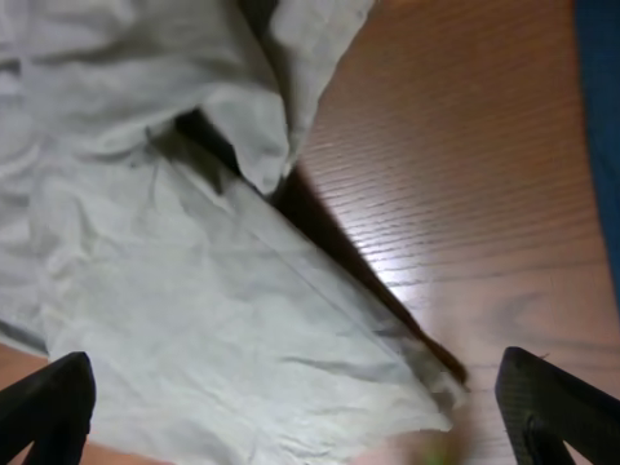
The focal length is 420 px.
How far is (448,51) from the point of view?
8.51 inches

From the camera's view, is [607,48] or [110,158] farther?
[110,158]

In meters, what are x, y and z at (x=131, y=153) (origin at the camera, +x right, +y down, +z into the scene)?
(-0.110, -0.049, 0.251)

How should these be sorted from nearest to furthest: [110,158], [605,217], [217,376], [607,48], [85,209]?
[607,48] → [605,217] → [110,158] → [85,209] → [217,376]

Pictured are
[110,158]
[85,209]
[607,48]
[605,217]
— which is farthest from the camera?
[85,209]

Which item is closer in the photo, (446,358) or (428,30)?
(428,30)

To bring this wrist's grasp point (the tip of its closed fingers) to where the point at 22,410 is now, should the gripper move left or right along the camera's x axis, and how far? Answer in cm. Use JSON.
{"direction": "left", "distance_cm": 4.5}

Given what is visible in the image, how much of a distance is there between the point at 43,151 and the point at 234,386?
0.218 metres

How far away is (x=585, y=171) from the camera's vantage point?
22.6 cm

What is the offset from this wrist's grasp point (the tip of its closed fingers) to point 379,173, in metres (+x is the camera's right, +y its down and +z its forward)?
(0.045, -0.069, 0.154)

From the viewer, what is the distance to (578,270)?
0.815ft

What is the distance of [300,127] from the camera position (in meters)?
0.246

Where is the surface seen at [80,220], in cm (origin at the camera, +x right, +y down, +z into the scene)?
(-16.1, -0.9, 28.6)

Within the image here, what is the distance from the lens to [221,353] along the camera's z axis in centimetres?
31.1

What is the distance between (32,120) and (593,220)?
13.65 inches

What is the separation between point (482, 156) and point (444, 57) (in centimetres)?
5.7

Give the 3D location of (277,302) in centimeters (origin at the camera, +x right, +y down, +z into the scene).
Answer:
(-2.2, 4.7, 28.1)

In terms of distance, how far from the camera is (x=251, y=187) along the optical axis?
258 mm

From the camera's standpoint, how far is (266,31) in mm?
229

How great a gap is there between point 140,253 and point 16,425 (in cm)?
22.9

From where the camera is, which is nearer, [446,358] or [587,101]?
[587,101]

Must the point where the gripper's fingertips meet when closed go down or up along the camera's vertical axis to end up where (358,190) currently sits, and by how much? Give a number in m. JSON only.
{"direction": "up", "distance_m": 0.060}

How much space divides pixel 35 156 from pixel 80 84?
0.077m

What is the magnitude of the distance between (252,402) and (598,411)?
29.3cm

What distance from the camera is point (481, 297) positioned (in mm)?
268

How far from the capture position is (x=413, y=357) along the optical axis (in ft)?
0.925

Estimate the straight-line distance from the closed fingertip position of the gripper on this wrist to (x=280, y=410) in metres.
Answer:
0.251
